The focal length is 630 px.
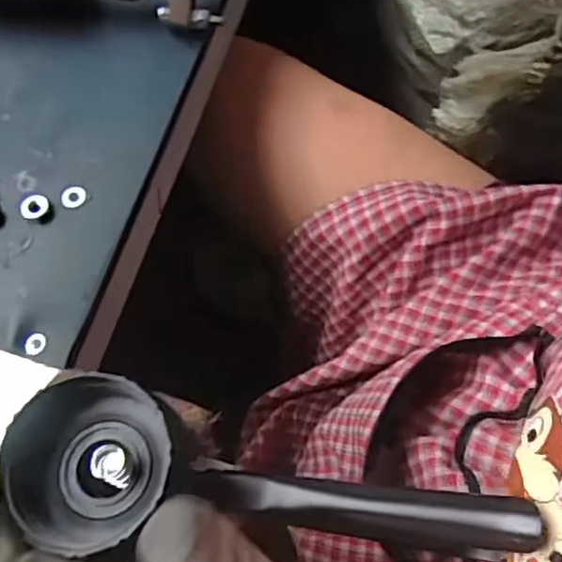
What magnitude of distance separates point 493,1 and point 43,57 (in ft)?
0.937

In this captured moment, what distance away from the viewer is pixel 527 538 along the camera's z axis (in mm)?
214

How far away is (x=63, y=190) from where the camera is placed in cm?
34.0

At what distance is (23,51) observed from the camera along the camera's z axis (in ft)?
1.247

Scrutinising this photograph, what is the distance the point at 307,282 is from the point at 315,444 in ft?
0.393

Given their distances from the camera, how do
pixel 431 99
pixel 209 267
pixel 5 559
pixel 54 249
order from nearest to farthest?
pixel 5 559, pixel 54 249, pixel 431 99, pixel 209 267

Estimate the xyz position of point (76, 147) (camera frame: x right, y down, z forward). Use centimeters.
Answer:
(-11.4, -7.4, 35.3)

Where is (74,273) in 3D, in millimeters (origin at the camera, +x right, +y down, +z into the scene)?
(-106, -4, 321)

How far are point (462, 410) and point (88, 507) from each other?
201 millimetres

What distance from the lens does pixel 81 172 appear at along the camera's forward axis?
1.131ft

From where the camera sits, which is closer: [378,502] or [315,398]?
[378,502]

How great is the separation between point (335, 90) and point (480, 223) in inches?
5.88

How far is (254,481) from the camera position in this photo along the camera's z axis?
258 millimetres

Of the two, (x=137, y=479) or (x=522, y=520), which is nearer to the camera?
(x=522, y=520)

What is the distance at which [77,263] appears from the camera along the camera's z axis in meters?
0.323

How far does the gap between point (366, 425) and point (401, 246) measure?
0.422ft

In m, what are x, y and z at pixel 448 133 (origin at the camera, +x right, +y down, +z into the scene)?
(0.127, -0.110, 0.486)

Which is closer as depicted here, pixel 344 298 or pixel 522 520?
pixel 522 520

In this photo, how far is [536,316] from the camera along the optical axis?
34.6 cm

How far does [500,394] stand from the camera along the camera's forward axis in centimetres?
32.8

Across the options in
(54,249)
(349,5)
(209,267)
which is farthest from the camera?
(209,267)

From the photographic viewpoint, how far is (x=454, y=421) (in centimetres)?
34.0

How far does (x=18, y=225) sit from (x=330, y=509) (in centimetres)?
21.7
